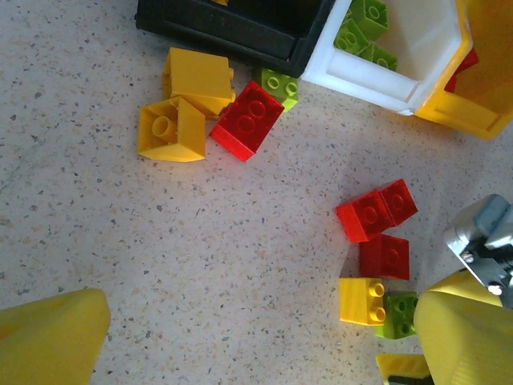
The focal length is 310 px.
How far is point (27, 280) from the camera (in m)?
0.161
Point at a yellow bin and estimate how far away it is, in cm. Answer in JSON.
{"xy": [478, 110], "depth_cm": 30.3}
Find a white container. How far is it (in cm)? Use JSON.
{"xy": [422, 35], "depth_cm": 27.4}
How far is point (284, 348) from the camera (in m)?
0.211
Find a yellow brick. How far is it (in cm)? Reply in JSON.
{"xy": [361, 293], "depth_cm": 22.0}
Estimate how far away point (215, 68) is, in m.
0.201
